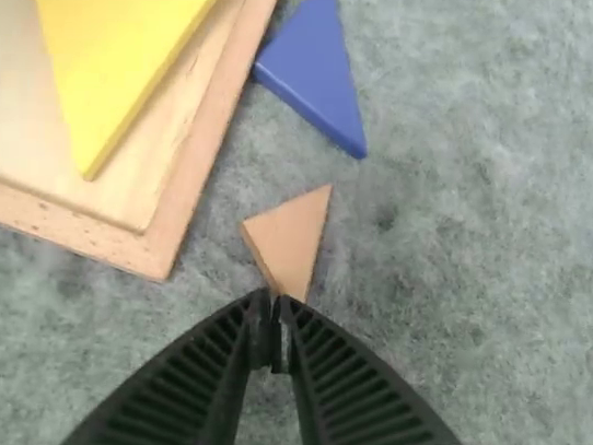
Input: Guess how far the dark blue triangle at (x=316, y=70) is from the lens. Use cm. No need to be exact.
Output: 17 centimeters.
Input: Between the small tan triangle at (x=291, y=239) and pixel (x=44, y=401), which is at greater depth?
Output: The small tan triangle at (x=291, y=239).
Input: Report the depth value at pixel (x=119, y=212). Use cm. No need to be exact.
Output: 14 centimeters.
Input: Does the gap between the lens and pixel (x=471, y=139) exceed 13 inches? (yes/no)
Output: No.
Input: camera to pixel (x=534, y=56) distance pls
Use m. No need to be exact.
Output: 0.21 meters.
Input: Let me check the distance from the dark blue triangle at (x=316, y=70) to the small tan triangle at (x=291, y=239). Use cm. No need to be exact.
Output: 6 centimeters.
